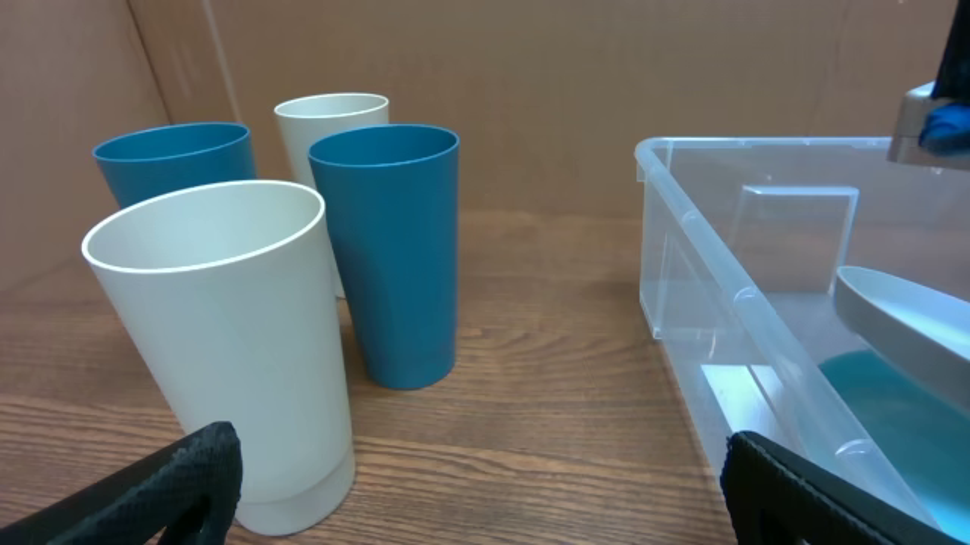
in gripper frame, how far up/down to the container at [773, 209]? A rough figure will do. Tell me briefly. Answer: You'd move 0.05 metres down.
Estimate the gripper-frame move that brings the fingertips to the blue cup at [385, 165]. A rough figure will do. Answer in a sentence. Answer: 0.05 metres to the left, 0.01 metres up and 0.18 metres forward to get there.
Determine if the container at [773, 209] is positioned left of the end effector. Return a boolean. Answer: False
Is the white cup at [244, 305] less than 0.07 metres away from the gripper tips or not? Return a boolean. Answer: False
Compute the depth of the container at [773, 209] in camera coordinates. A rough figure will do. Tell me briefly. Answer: Looks like 0.39 metres.
